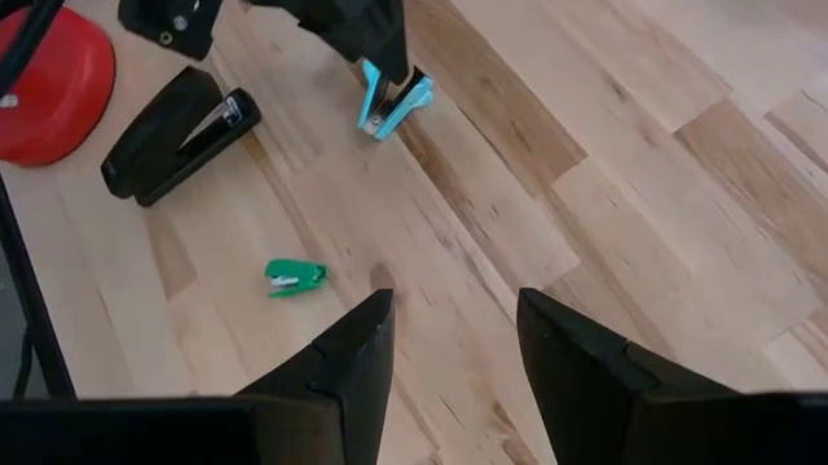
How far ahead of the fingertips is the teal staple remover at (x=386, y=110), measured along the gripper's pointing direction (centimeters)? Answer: 20.6
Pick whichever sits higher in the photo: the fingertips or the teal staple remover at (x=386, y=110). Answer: the teal staple remover at (x=386, y=110)
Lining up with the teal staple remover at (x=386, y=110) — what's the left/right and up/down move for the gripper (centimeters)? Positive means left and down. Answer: 3.5, -3.3
